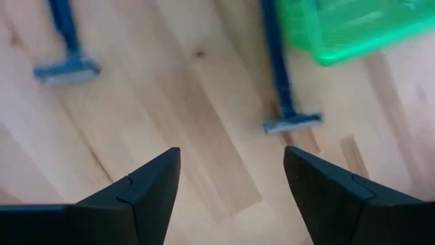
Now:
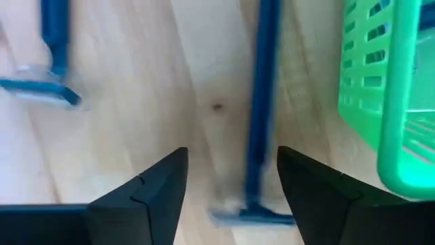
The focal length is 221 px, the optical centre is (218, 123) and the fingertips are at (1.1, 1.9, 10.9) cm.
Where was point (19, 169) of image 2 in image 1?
[58, 143]
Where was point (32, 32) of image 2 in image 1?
[41, 29]
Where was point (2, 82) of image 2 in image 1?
[36, 71]
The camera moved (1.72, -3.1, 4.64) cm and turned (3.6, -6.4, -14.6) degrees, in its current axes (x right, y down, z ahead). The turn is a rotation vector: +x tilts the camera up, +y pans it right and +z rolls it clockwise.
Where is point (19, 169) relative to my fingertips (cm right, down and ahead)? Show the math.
Same point in image 1: (58, 143)
Lens distortion: small
With the camera's turn undone = (58, 143) rotated by (-3.6, 6.4, 14.6) degrees = (91, 120)
Parallax in x = 91 - 19 = 72 px
Pixels from centre = 91 - 218 = -127 px
Depth = (focal length * move right - pixels from centre * move ahead) / parallax = (221 * 1.72 - (-127) * 4.64) / 72 = (380.12 - (-589.28)) / 72 = 969.4 / 72 = 13.5 cm
Right of the camera: about -12.3 cm
Down from the camera: about 2.9 cm
From the fingertips = (right, down, depth) - fingertips = (-12.3, 2.9, 13.5) - (1.1, 1.9, 10.9) = (-13.4, 1.0, 2.6) cm
Would the fingertips close on that exact spot? no
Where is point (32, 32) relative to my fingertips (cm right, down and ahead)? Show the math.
Same point in image 1: (41, 29)
Lens distortion: small
With the camera's turn undone = (41, 29) rotated by (-3.6, 6.4, 14.6) degrees = (106, 17)
Parallax in x = 106 - 32 = 74 px
Pixels from centre = 106 - 218 = -112 px
Depth = (focal length * move right - pixels from centre * move ahead) / parallax = (221 * 1.72 - (-112) * 4.64) / 74 = (380.12 - (-519.68)) / 74 = 899.8 / 74 = 12.2 cm
Right of the camera: about -10.4 cm
Down from the camera: about -5.1 cm
From the fingertips = (right, down, depth) - fingertips = (-10.4, -5.1, 12.2) - (1.1, 1.9, 10.9) = (-11.5, -7.0, 1.3) cm
Would the fingertips close on that exact spot? no
